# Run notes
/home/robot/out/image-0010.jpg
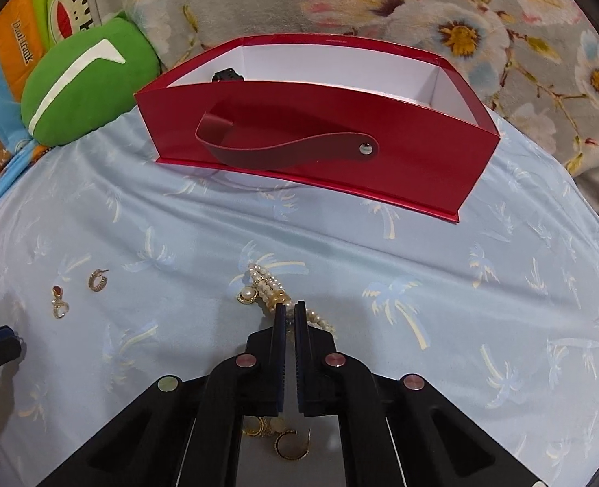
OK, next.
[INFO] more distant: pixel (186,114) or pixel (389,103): pixel (186,114)
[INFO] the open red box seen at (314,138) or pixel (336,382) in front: pixel (336,382)
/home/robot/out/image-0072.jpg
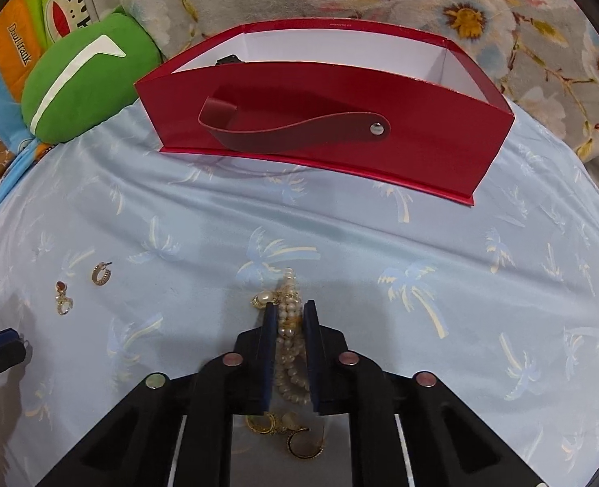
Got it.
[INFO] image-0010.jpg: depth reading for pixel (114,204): 19.9 cm
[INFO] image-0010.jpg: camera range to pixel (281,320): 10.4 cm
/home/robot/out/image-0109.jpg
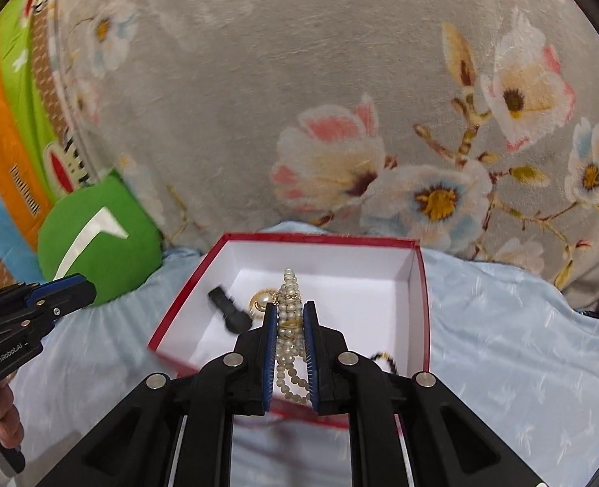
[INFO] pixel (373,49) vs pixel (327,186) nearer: pixel (373,49)
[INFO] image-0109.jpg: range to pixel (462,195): 30.9 cm
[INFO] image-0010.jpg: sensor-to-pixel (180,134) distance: 21.2 cm
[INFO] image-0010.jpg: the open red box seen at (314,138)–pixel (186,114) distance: 12.2 cm
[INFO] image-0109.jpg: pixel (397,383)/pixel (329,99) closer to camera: pixel (397,383)
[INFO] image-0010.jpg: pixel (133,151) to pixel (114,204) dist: 11.5 cm
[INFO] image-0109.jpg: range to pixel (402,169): 32.1 cm
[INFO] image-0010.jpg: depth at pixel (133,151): 26.8 cm
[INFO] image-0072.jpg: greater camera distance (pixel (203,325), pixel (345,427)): pixel (203,325)
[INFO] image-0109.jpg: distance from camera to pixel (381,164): 32.5 cm
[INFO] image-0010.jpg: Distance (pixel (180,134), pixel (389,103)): 19.1 cm
